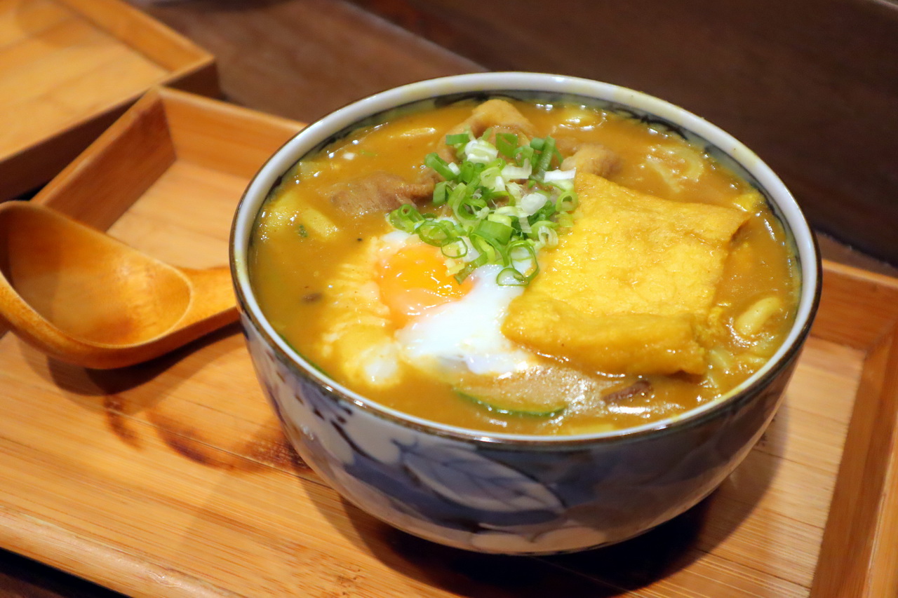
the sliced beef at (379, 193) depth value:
36.3 centimeters
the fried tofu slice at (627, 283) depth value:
32.9 centimeters
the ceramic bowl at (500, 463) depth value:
27.1 centimeters
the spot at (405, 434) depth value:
27.3 centimeters
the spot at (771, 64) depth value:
47.5 centimeters
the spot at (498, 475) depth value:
27.4 centimeters
